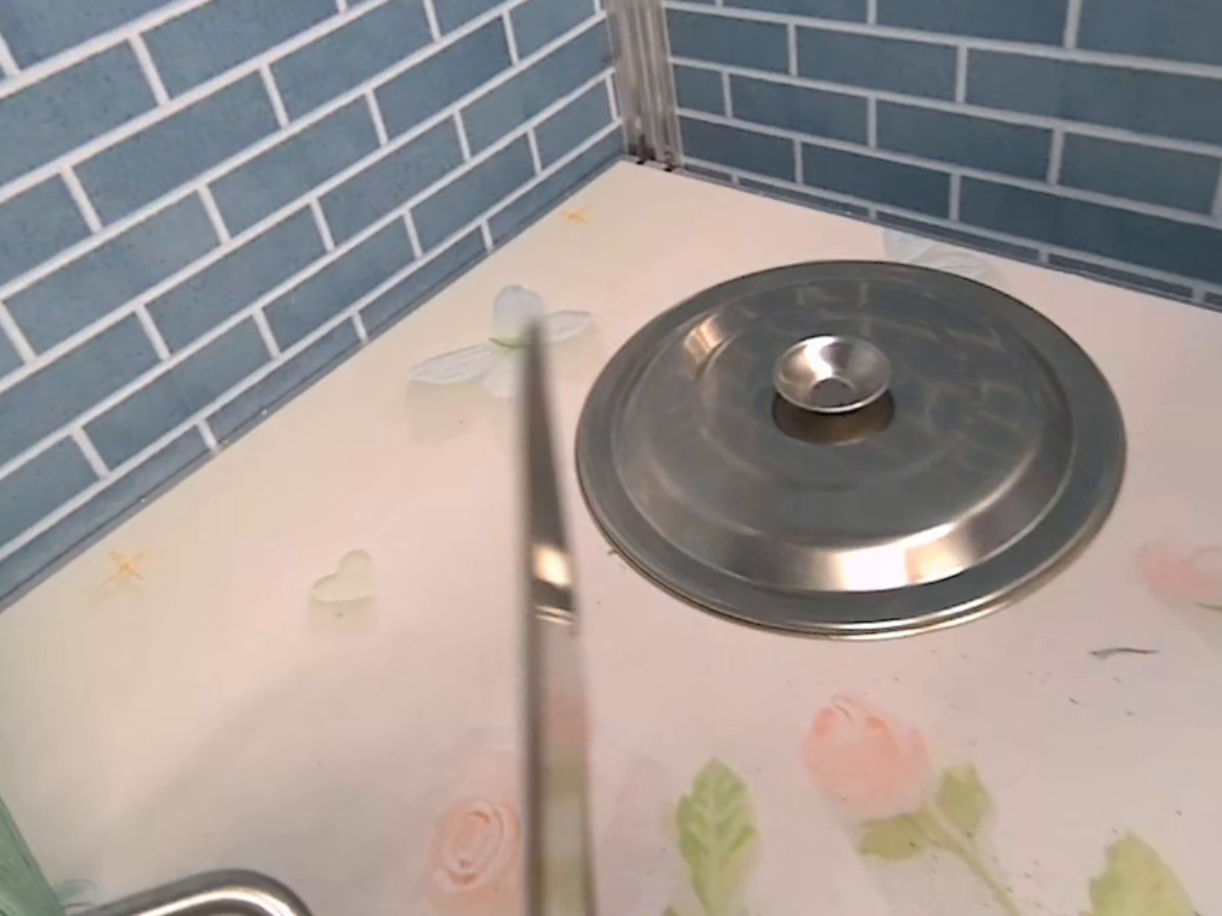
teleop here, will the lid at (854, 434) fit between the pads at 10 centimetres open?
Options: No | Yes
No
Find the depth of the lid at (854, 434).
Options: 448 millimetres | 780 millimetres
448 millimetres
